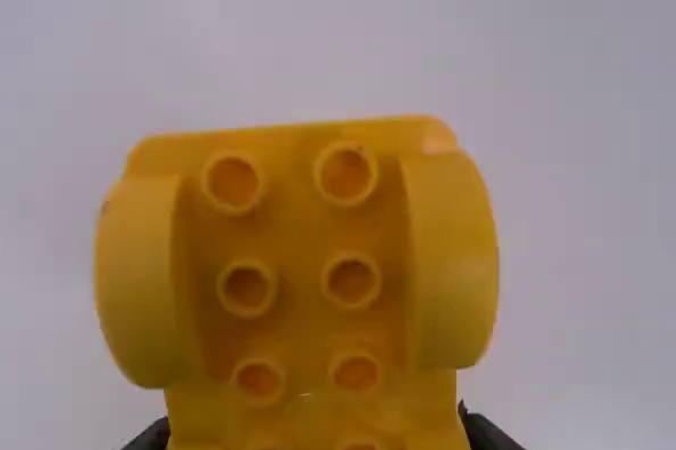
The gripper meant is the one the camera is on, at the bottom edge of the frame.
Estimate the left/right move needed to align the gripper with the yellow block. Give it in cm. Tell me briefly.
My estimate is 0.4 centimeters left.

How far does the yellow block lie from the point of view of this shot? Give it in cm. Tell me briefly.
7.3 centimeters, roughly.

